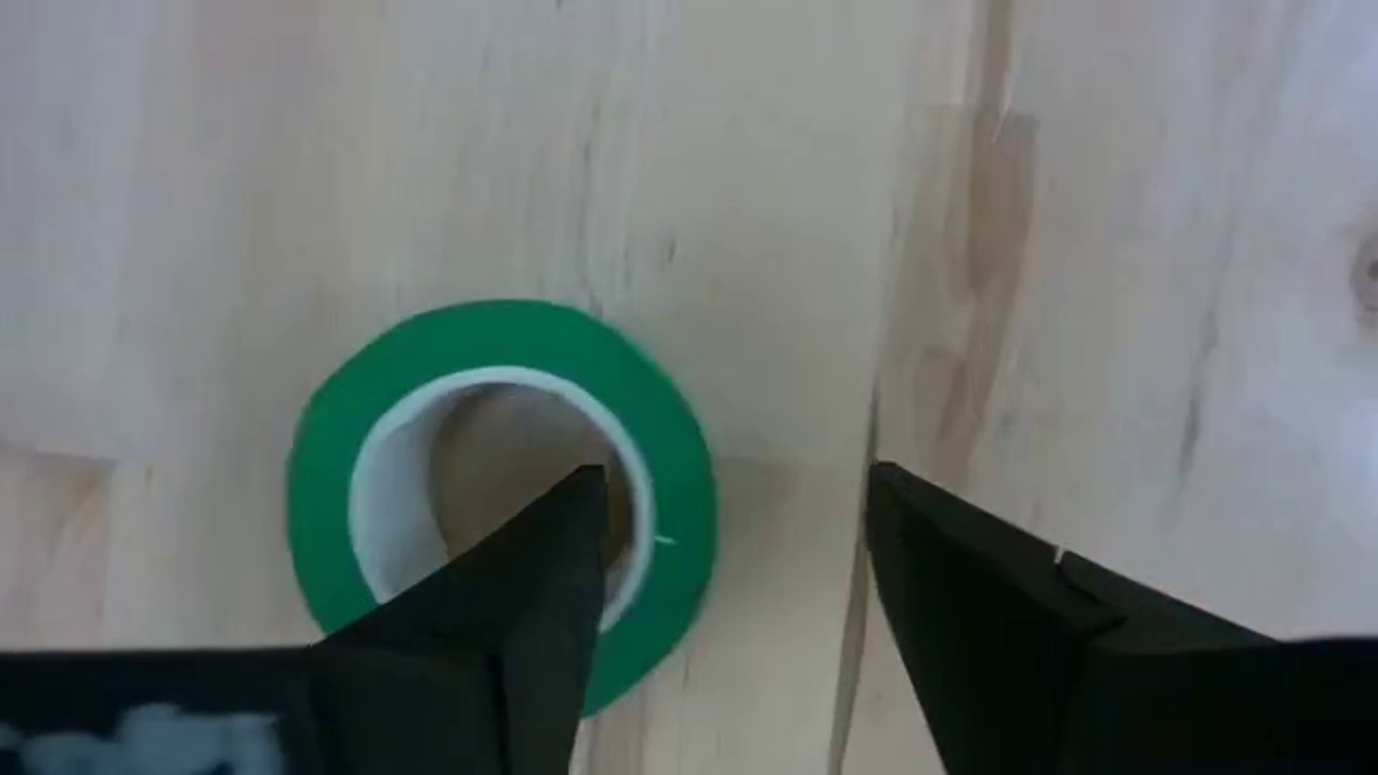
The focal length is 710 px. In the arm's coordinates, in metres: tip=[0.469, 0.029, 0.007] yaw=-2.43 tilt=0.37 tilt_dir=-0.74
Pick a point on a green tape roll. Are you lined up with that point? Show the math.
Green tape roll: at (670, 506)
Going straight down, the gripper lands at: (750, 495)
Error right in the picture ~ -0.011 m
Error up in the picture ~ 0.002 m
Picture right, in the arm's axes = (cos(yaw), sin(yaw)) = (cos(-2.43), sin(-2.43)) = (-0.757, -0.653)
Picture up, in the arm's axes = (-sin(yaw), cos(yaw)) = (0.653, -0.757)
Move = error right * picture right + error up * picture up = -0.011 * (-0.757, -0.653) + 0.002 * (0.653, -0.757) = (0.010, 0.006) m
Goal = tip + move = (0.469, 0.029) + (0.010, 0.006) = (0.479, 0.035) m
Length of the move = sqrt(0.010**2 + 0.006**2) = 0.012 m
Lined up (within 0.02 m)? 0.012 < 0.02, so yes
